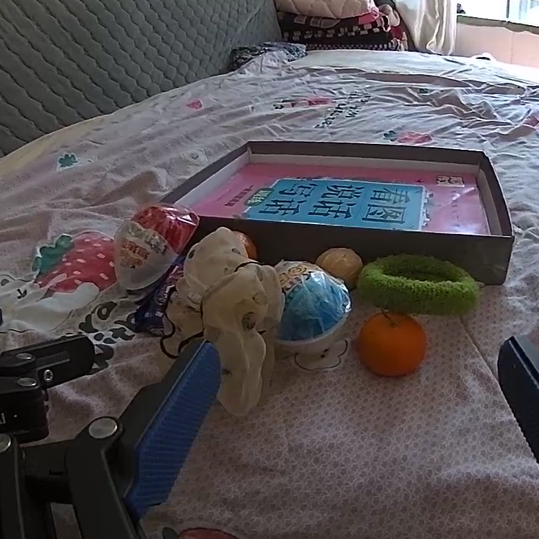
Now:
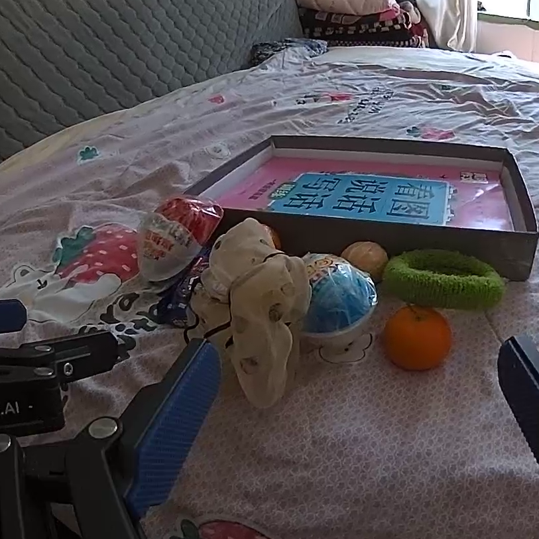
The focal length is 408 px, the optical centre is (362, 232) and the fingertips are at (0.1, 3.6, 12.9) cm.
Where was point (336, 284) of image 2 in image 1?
[309, 292]
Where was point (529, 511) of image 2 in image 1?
[507, 514]
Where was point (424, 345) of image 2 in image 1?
[399, 351]
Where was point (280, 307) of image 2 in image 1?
[253, 315]
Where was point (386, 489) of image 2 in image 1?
[362, 494]
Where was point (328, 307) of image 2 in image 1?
[302, 314]
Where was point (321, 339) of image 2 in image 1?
[296, 346]
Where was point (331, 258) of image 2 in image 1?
[305, 265]
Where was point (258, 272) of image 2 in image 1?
[230, 281]
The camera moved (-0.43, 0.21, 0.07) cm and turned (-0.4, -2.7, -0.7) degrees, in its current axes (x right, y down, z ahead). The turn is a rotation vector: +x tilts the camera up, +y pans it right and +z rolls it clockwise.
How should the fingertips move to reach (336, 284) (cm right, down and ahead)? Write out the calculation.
Match in image 1: (309, 292)
Lens distortion: small
With the camera's turn undone = (309, 292) rotated by (0.4, 2.7, 0.7) degrees = (328, 288)
Parallax in x = 328 - 336 = -8 px, too small to triangulate
Estimated depth: about 21.1 cm
Right of the camera = (x - centre x) * depth / focal length = (336 - 362) * 21.1 / 408 = -1.3 cm
Down from the camera = (y - centre y) * depth / focal length = (284 - 232) * 21.1 / 408 = 2.7 cm
From the fingertips = (right, down, depth) - fingertips = (-1.3, 2.7, 21.1) - (0.1, 3.6, 12.9) = (-1.4, -0.9, 8.2) cm
Between the fingers? no
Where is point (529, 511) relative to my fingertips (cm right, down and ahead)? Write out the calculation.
Match in image 1: (507, 514)
Lens distortion: too large to triangulate
Estimated depth: about 13.8 cm
Right of the camera: about 7.4 cm
Down from the camera: about 12.4 cm
From the fingertips = (right, down, depth) - fingertips = (7.4, 12.4, 13.8) - (0.1, 3.6, 12.9) = (7.3, 8.8, 0.9) cm
Between the fingers? no
